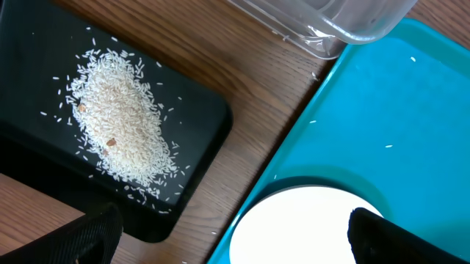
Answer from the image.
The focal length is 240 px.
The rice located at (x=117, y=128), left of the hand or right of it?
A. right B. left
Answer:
B.
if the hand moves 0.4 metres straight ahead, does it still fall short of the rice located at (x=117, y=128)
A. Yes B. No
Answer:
B.
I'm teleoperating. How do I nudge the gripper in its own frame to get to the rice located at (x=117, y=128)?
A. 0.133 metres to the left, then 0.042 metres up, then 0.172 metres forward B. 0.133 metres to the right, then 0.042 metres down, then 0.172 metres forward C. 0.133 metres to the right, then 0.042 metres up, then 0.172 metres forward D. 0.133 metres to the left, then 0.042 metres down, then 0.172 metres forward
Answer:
D.
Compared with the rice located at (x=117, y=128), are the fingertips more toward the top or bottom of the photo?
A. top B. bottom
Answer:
B.
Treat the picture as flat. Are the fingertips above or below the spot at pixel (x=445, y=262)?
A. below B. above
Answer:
B.
